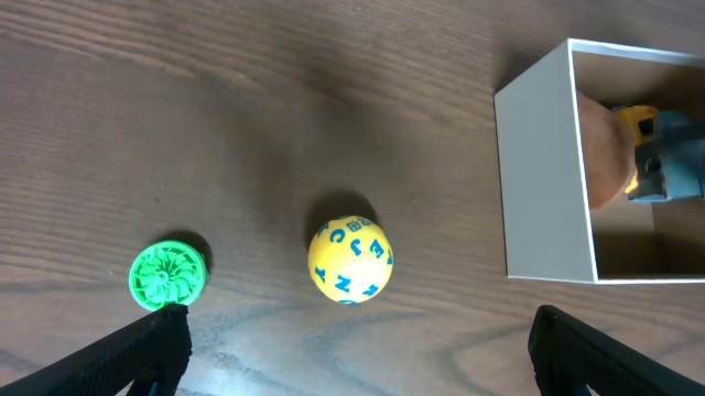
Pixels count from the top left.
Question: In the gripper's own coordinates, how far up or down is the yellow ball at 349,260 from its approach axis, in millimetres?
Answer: 76 down

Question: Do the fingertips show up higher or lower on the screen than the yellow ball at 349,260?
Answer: lower

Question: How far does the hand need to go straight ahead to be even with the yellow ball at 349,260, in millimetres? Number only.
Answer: 135

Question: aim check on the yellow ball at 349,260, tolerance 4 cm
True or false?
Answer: false

